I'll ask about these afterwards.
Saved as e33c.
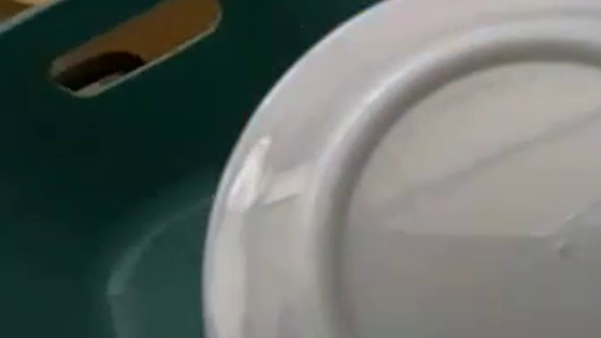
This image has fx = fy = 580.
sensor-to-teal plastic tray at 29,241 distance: 196 mm.
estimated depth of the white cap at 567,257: 54 mm.
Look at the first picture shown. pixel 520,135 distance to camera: 59 mm.
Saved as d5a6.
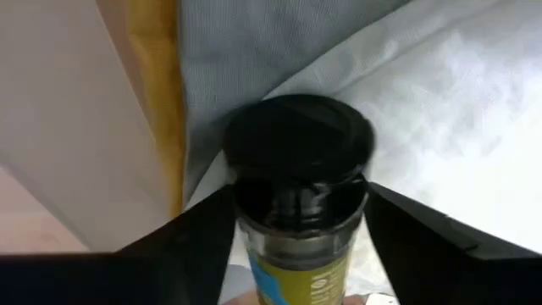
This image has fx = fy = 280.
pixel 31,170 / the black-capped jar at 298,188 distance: 129 mm.
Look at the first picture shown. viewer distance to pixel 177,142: 204 mm.
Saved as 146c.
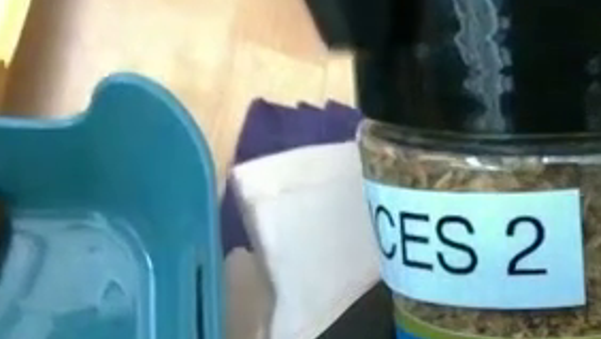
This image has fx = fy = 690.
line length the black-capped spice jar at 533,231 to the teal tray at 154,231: 204 mm.
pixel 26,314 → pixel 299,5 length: 181 mm.
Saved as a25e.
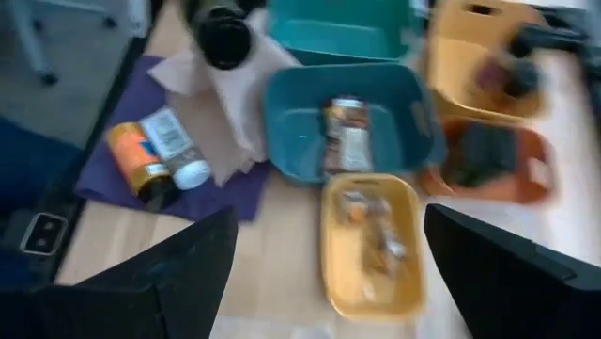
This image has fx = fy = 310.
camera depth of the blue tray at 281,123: 438 mm.
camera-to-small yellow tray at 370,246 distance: 383 mm.
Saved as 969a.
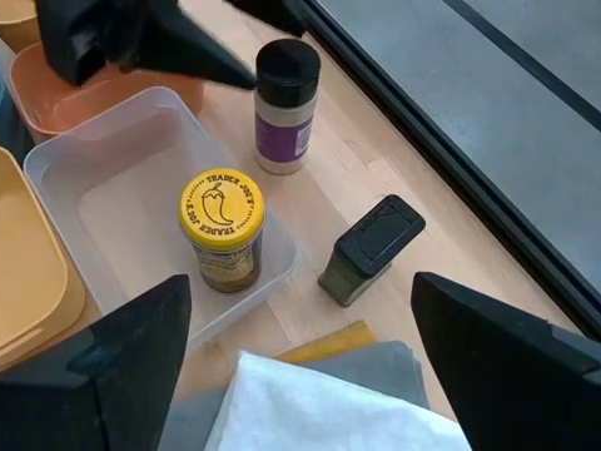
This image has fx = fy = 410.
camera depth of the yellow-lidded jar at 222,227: 222 mm.
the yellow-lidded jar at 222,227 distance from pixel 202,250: 22 mm.
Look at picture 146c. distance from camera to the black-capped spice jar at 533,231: 67 mm.
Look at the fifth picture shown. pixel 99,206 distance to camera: 337 mm.
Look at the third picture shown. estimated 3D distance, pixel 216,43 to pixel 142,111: 115 mm.
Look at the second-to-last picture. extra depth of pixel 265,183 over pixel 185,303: 338 mm.
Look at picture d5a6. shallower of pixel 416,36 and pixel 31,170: Pixel 416,36.
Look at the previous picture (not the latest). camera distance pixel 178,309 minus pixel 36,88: -1175 mm.
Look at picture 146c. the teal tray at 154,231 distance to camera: 257 mm.
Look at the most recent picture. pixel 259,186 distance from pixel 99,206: 141 mm.
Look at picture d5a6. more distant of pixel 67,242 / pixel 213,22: Pixel 67,242.
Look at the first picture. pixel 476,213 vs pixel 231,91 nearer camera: Pixel 476,213.
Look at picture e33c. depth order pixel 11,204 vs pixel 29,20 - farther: Pixel 11,204.
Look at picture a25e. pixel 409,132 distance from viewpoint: 432 mm.
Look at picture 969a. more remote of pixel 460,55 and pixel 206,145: Pixel 460,55.
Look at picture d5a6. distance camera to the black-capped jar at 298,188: 74 mm.
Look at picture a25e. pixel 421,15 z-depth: 529 mm.
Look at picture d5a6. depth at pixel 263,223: 83 mm.
